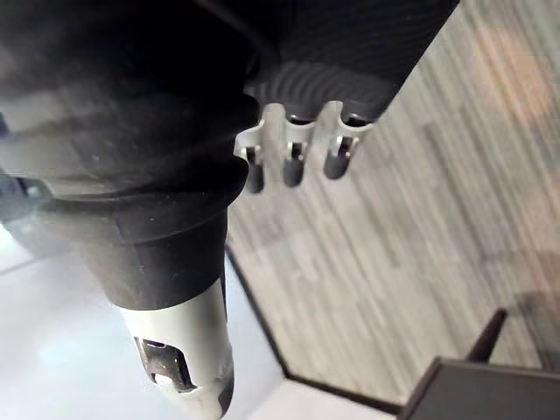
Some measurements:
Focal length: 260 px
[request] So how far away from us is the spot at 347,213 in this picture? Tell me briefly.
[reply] The depth is 82.4 cm.
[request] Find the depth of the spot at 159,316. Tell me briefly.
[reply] 6.6 cm or so.
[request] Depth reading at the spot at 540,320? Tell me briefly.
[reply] Depth: 55.1 cm.
